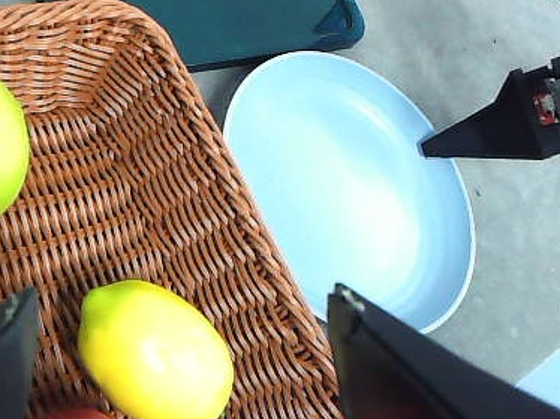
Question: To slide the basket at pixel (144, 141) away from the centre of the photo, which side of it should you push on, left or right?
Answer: Right.

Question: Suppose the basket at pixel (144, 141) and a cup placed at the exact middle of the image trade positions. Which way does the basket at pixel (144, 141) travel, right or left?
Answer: Right.

